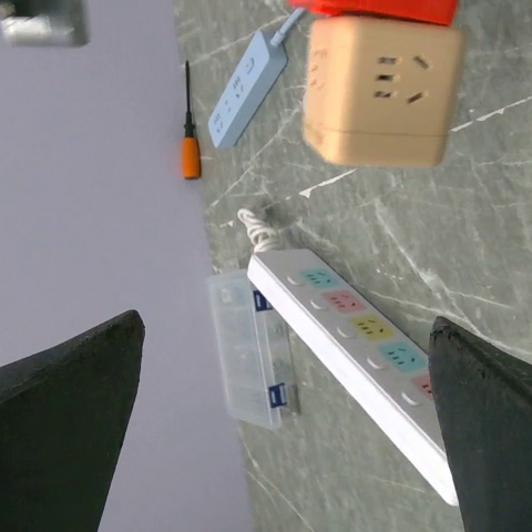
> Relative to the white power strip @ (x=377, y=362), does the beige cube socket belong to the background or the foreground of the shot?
The foreground
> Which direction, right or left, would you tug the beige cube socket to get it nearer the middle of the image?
Left
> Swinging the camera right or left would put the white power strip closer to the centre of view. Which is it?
Right
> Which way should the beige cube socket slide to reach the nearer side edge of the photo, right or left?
Right
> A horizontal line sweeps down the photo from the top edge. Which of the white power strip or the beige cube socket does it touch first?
The beige cube socket
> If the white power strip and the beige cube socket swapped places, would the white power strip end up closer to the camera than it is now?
Yes
